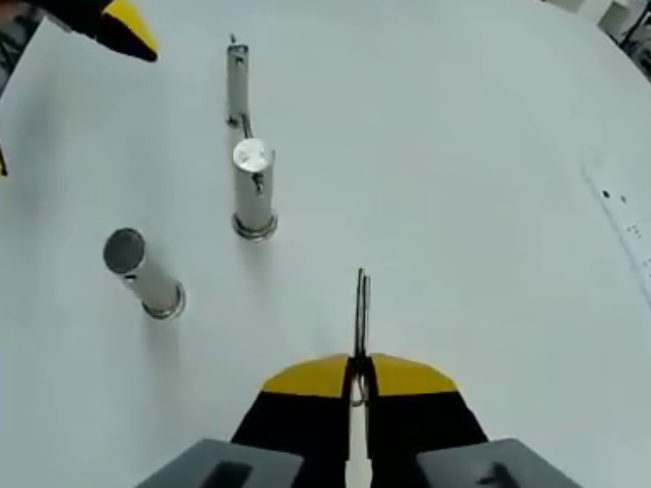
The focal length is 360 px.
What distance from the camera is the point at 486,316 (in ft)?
0.688

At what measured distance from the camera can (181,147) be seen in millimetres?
224

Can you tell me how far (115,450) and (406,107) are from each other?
0.319 m

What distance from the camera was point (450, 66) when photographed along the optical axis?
324 millimetres

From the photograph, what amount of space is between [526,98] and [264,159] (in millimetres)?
330

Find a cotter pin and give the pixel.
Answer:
(364,313)

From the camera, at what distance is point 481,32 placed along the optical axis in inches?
15.04

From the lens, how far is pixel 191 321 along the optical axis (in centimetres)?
18.0

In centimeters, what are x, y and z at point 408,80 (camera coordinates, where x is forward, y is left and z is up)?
(29.8, -7.6, 15.0)

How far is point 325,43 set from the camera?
30.4 centimetres

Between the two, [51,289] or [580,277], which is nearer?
[51,289]

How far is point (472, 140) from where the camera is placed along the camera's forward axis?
277 mm

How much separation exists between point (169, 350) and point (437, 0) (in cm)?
51.9

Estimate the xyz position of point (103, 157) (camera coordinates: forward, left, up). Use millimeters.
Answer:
(210, 155, 55)

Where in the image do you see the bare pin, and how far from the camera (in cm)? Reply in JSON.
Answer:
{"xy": [144, 272], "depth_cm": 12.9}

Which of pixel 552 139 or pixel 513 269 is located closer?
pixel 513 269

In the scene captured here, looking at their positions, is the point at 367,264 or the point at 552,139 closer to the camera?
the point at 367,264

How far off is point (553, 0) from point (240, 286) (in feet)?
11.605

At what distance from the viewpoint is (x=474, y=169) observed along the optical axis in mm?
262
